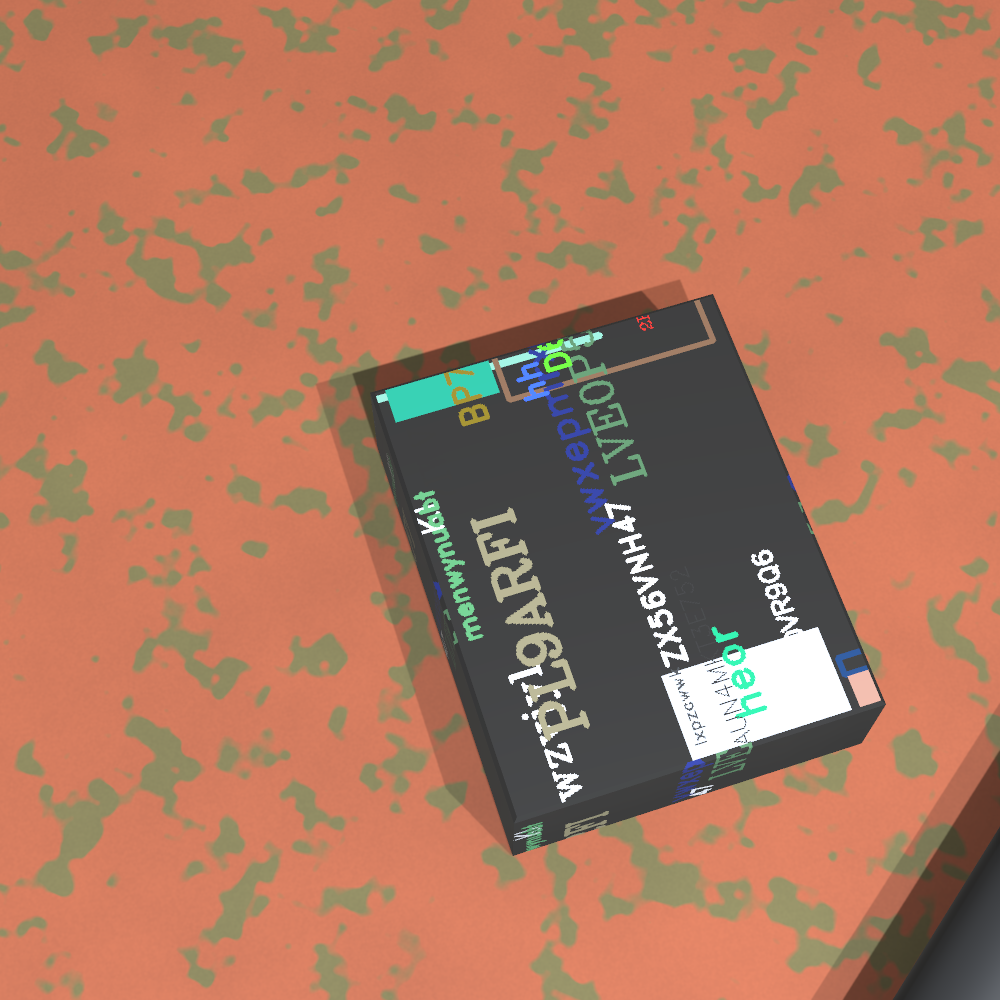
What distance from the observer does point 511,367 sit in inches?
15.00

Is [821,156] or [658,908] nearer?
[658,908]

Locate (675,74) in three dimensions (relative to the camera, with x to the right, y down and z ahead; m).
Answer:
(0.040, -0.097, 0.441)

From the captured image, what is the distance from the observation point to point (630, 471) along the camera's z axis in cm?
37.2

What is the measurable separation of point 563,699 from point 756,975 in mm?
64

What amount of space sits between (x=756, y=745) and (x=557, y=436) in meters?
0.071

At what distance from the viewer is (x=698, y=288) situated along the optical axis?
0.419m

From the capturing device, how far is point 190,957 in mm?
362

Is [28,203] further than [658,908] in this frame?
Yes

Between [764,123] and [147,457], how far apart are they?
157 millimetres

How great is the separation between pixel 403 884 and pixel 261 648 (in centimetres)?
5.6

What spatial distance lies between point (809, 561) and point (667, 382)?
0.046 meters

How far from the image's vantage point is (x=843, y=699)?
1.162 feet

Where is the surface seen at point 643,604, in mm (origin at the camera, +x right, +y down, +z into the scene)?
(27, 20, 361)

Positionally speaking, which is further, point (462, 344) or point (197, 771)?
point (462, 344)

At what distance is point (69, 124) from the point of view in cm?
43.6

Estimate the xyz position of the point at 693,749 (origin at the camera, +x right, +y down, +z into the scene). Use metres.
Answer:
(0.035, 0.045, 0.350)

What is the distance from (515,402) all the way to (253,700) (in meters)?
0.079

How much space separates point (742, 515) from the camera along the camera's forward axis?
36.9 cm

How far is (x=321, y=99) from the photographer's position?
1.438 ft

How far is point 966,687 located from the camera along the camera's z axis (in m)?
0.384
